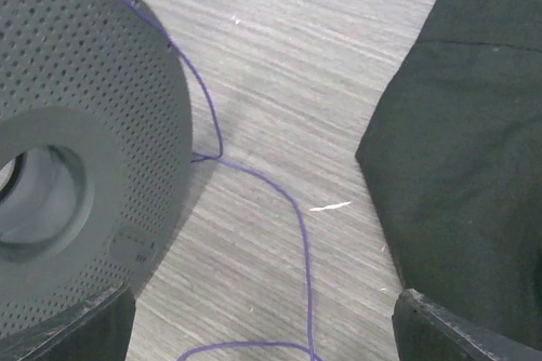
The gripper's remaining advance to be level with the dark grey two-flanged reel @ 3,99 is 0.066 m.
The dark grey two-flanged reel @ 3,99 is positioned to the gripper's left.
